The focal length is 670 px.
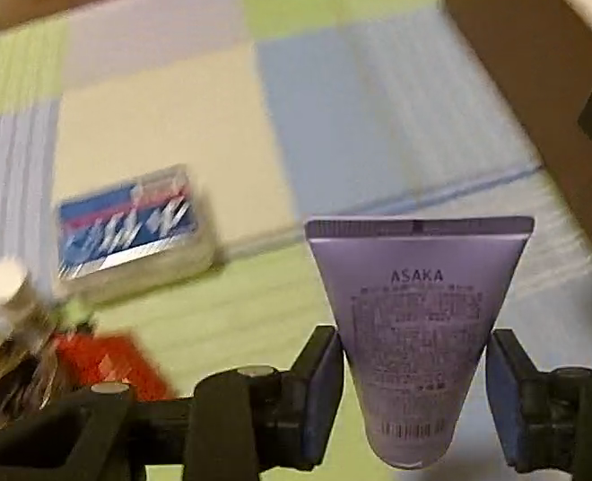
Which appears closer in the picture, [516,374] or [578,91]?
[516,374]

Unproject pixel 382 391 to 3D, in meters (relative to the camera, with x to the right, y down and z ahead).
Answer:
(0.019, 0.035, 0.153)

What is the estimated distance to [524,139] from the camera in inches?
15.77

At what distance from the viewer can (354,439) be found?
0.998ft

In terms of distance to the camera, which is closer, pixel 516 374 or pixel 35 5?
pixel 516 374

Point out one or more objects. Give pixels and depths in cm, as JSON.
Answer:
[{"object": "blue-and-white pack", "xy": [134, 230], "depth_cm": 35.0}, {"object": "purple ASAKA tube", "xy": [417, 319], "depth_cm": 13.8}, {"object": "red wrapper", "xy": [108, 364], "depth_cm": 30.3}, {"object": "white bottle", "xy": [13, 292], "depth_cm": 31.9}]

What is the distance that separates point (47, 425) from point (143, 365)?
8.98 inches

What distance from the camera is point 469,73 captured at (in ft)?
1.445

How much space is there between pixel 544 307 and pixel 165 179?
0.708ft

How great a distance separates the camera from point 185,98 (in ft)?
1.472

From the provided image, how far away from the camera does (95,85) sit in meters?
0.465

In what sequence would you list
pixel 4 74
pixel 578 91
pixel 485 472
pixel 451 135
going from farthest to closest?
pixel 4 74 > pixel 451 135 > pixel 578 91 > pixel 485 472

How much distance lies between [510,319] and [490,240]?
0.223 m

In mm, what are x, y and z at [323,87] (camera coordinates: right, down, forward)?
(17, -103, 443)

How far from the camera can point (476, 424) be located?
0.300m

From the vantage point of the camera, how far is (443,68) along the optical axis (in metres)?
0.446

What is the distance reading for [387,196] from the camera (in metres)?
0.386

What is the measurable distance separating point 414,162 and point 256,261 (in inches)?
4.48
